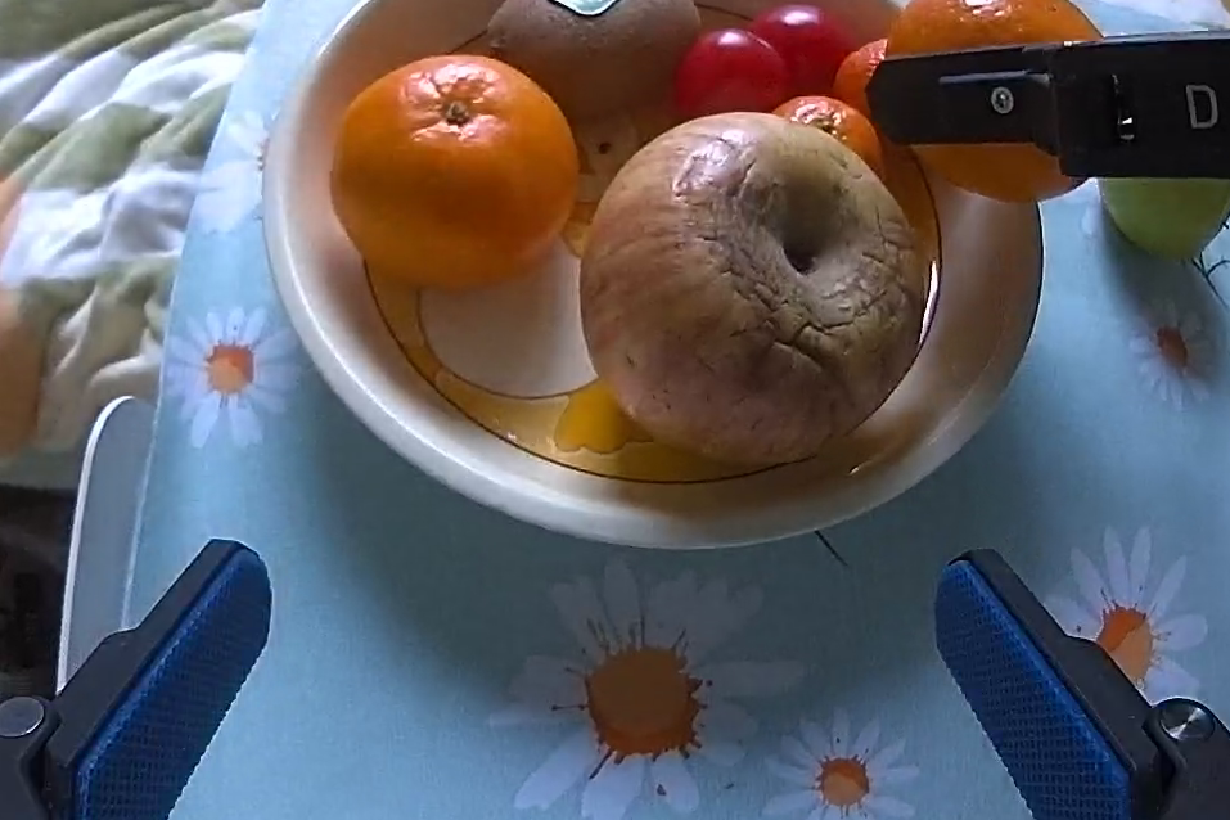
**Question:** Looking at the smaller round orange, how wide is it? Answer in a sentence.
**Answer:** Edge to edge, the smaller round orange spans 5.7 centimetres.

**Question:** how far away is the smaller round orange from the camera in this shot
Answer in a sentence.
**Answer:** The camera is separated from the smaller round orange by 16.3 centimetres.

